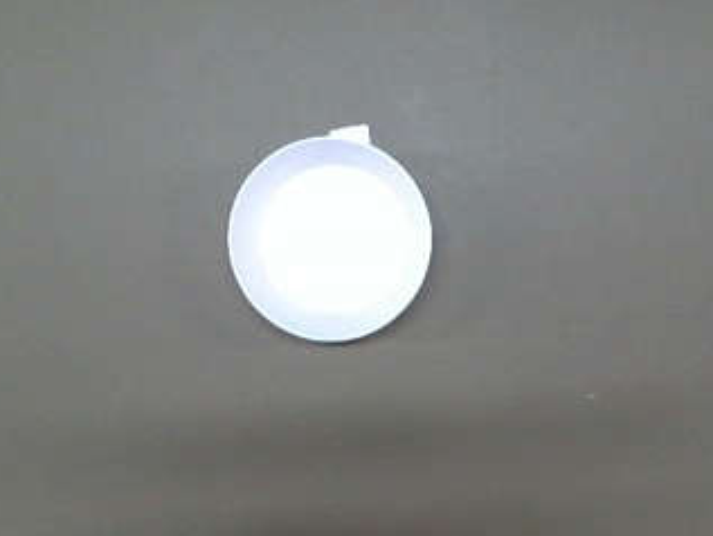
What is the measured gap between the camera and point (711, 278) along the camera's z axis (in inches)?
21.55

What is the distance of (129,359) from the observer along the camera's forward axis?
566 millimetres

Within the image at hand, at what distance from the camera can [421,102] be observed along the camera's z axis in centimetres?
54.9

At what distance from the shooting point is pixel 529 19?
54.3 centimetres

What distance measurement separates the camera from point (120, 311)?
0.564 m

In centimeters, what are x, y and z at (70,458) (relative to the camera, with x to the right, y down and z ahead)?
(-18.7, 12.5, 57.1)

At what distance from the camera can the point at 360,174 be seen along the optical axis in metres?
0.549

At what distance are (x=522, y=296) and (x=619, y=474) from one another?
0.134 meters

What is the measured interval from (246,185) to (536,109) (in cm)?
18.7

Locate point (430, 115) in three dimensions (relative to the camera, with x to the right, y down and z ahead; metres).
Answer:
(0.047, -0.094, 0.549)

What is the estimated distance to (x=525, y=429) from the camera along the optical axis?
1.832 feet

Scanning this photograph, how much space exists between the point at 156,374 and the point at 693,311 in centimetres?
34.8

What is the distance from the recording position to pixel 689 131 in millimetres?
542

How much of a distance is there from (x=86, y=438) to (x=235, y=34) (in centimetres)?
27.5

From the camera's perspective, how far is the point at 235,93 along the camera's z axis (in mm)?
553

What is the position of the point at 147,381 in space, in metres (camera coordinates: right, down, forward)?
(-0.135, 0.074, 0.566)

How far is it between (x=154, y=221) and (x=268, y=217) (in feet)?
0.244

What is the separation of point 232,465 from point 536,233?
0.810 ft
